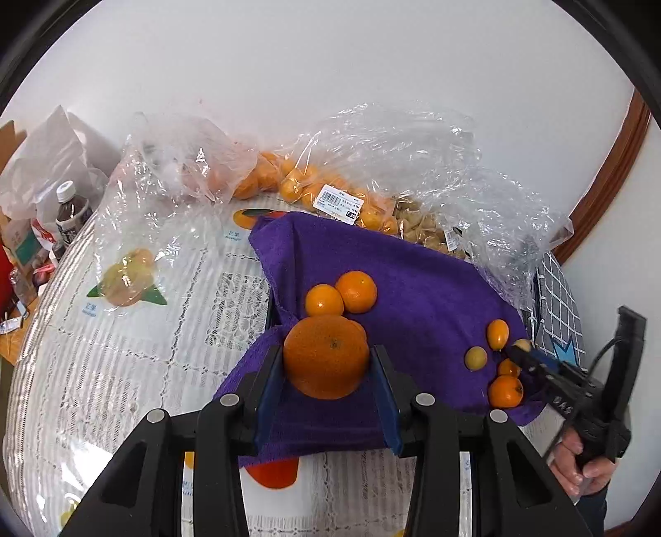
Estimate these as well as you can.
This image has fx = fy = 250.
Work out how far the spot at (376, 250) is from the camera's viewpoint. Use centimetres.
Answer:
28.3 centimetres.
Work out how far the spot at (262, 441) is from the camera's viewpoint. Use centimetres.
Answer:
7.1 centimetres.
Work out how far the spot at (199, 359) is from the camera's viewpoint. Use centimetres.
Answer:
17.2 centimetres.
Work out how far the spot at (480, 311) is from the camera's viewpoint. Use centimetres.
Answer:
30.4 centimetres.
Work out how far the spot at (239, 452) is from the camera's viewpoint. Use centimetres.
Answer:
6.5 centimetres.
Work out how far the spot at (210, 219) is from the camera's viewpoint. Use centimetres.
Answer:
24.3 centimetres.
